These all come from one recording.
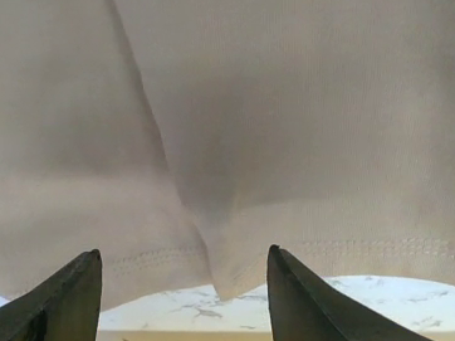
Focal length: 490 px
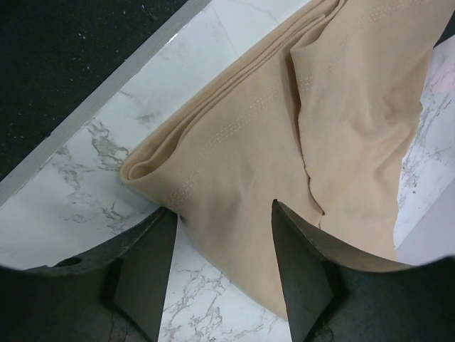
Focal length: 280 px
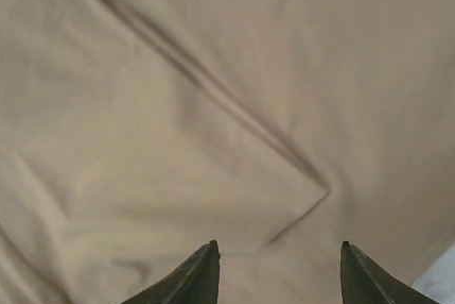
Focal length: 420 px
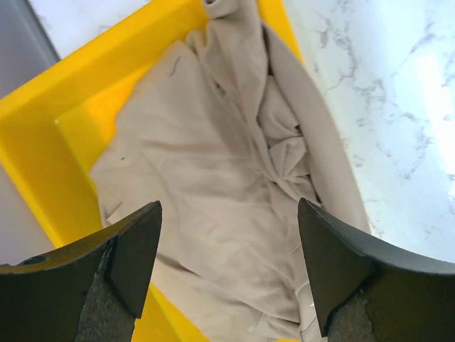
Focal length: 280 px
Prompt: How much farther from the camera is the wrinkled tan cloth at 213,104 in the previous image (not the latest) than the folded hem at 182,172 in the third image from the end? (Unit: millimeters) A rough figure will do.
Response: 74 millimeters.

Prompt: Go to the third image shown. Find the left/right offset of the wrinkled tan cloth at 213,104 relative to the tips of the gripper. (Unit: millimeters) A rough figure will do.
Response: Left by 32 millimeters.

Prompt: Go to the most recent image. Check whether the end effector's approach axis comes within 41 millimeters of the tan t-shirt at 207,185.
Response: No.

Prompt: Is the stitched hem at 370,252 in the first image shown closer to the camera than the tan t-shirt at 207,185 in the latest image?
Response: Yes.

